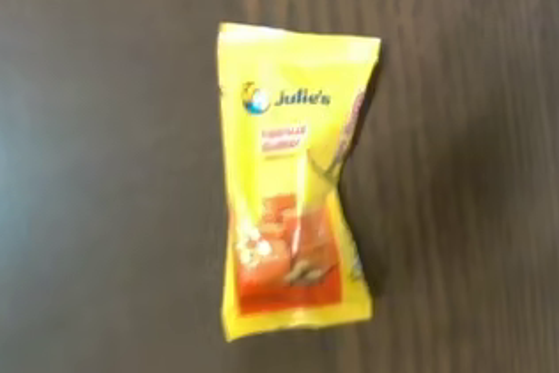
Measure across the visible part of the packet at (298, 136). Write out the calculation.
Actual size ≈ 12.2 cm
Opposite edges: (298, 34), (298, 326)
Apparent size = 326 − 34 = 292 px
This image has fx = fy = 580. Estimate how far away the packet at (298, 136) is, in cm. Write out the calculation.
Distance from the camera = focal length × actual size / apparent size = 580 × 12.2 / 292 = 24.2 cm
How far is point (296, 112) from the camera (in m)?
0.23
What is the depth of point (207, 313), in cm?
25.9
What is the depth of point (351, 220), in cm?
26.9
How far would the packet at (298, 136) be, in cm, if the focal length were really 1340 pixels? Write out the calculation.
Distance from the camera = focal length × actual size / apparent size = 1340 × 12.2 / 292 = 56.0 cm
